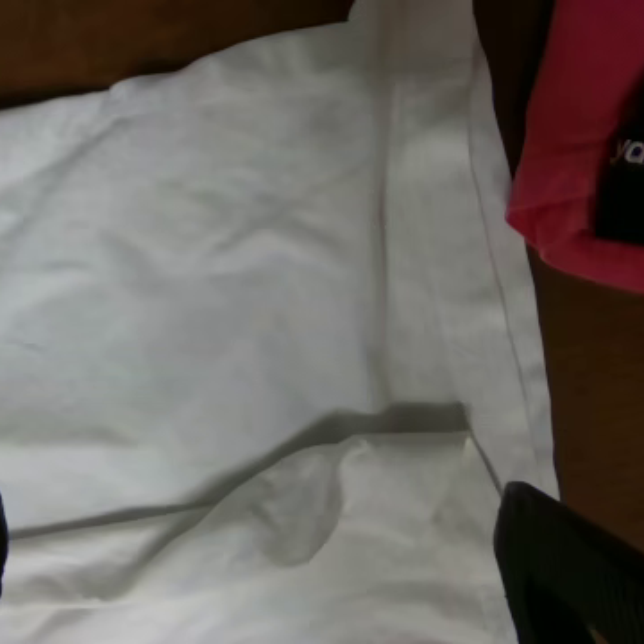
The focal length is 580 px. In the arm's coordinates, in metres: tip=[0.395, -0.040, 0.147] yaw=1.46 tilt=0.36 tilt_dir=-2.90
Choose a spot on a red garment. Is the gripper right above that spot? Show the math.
Red garment: at (603, 38)
Spot straight below the gripper: (297, 368)
Offset right in the image ≈ 0.108 m
Offset up in the image ≈ 0.124 m
Image right, in the arm's axes = (cos(yaw), sin(yaw)) = (cos(1.46), sin(1.46)) = (0.111, 0.994)
Image up, in the arm's axes = (-sin(yaw), cos(yaw)) = (-0.994, 0.111)
Move = offset right · image right + offset up · image up = 0.108 · (0.111, 0.994) + 0.124 · (-0.994, 0.111) = (-0.111, 0.121) m
New position = tip + move = (0.395, -0.040) + (-0.111, 0.121) = (0.284, 0.081) m
Distance to move = √((-0.111)² + 0.121²) = 0.164 m
Lined up (within 0.02 m)? 0.164 ≥ 0.02, so no
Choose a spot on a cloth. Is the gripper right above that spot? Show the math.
Cloth: at (59, 297)
Spot straight below the gripper: (297, 368)
Offset right in the image ≈ -0.106 m
Offset up in the image ≈ 0.029 m
Image right, in the arm's axes = (cos(yaw), sin(yaw)) = (cos(1.46), sin(1.46)) = (0.111, 0.994)
Image up, in the arm's axes = (-sin(yaw), cos(yaw)) = (-0.994, 0.111)
Move = offset right · image right + offset up · image up = -0.106 · (0.111, 0.994) + 0.029 · (-0.994, 0.111) = (-0.041, -0.102) m
New position = tip + move = (0.395, -0.040) + (-0.041, -0.102) = (0.354, -0.142) m
Distance to move = √((-0.041)² + (-0.102)²) = 0.110 m
Lined up (within 0.02 m)? 0.110 ≥ 0.02, so no
